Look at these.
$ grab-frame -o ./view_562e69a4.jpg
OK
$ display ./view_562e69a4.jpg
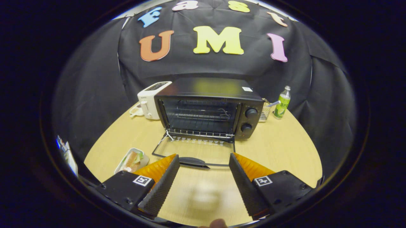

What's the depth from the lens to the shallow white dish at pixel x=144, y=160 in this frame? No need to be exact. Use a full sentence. Relative to the camera, the shallow white dish at pixel x=144, y=160 sits at a depth of 257 mm.
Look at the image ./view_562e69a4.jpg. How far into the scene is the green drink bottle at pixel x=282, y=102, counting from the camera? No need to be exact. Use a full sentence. The green drink bottle at pixel x=282, y=102 is at a depth of 400 mm.
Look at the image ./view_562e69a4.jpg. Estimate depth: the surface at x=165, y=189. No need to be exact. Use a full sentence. The camera's distance to the surface at x=165, y=189 comes out to 74 mm.
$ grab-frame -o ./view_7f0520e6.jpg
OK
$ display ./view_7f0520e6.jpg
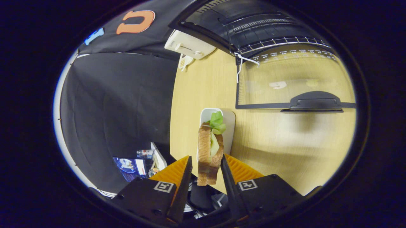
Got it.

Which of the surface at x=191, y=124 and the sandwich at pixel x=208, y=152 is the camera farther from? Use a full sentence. Of the surface at x=191, y=124 and the sandwich at pixel x=208, y=152, the one sitting further away is the surface at x=191, y=124.
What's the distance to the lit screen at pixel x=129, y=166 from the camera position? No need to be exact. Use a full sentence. The photo places the lit screen at pixel x=129, y=166 at a depth of 611 mm.
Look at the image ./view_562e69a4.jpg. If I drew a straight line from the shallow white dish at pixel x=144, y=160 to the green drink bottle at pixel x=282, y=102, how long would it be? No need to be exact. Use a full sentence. The shallow white dish at pixel x=144, y=160 and the green drink bottle at pixel x=282, y=102 sit about 625 mm from each other.
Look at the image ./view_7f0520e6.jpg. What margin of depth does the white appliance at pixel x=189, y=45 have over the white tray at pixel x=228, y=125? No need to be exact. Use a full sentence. Relative to the camera, the white appliance at pixel x=189, y=45 is deeper than the white tray at pixel x=228, y=125 by 34 mm.
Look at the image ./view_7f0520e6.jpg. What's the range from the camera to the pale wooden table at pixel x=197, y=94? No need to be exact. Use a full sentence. From the lens, the pale wooden table at pixel x=197, y=94 is about 331 mm away.
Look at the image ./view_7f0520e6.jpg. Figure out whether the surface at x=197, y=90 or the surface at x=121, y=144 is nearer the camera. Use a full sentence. Out of the surface at x=121, y=144 and the surface at x=197, y=90, closest to the camera is the surface at x=197, y=90.
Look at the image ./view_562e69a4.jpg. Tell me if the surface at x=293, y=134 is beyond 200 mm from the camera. yes
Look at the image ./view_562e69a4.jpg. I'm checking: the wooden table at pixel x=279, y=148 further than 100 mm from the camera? yes
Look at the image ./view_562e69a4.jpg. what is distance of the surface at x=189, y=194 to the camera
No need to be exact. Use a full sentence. The surface at x=189, y=194 has a depth from the camera of 199 mm.
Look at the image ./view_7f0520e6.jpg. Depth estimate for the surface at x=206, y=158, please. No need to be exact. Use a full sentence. From the lens, the surface at x=206, y=158 is about 118 mm away.
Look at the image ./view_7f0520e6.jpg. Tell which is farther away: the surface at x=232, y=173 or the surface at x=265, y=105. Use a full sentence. Ranking the surface at x=232, y=173 and the surface at x=265, y=105 by depth, the farther comes out as the surface at x=265, y=105.
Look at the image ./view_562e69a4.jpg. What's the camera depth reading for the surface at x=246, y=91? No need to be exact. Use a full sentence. The z-distance from the camera to the surface at x=246, y=91 is 305 mm.
